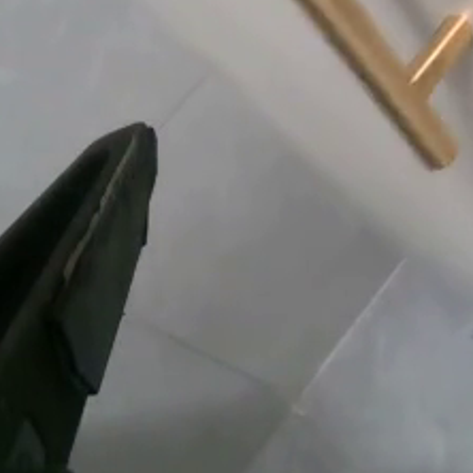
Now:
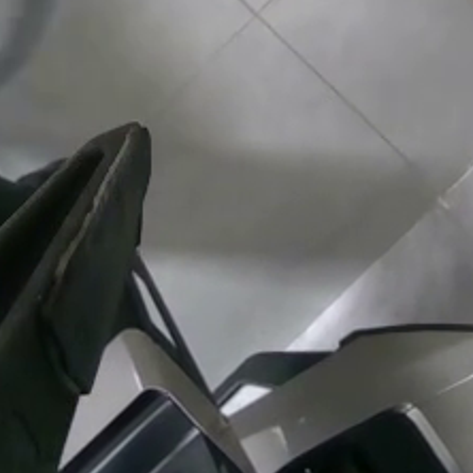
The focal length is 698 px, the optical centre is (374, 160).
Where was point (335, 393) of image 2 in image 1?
out of view
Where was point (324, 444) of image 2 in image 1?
out of view
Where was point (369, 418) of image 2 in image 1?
out of view
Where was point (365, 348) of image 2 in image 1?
out of view
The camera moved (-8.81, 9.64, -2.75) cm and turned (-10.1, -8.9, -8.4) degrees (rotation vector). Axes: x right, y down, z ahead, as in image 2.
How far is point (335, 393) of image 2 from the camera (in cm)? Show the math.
Match in image 1: out of view, so can't triangulate
Depth by eye ≈ 81.7 cm
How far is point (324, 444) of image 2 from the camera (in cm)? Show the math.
Match in image 1: out of view, so can't triangulate
Depth by eye ≈ 77.8 cm
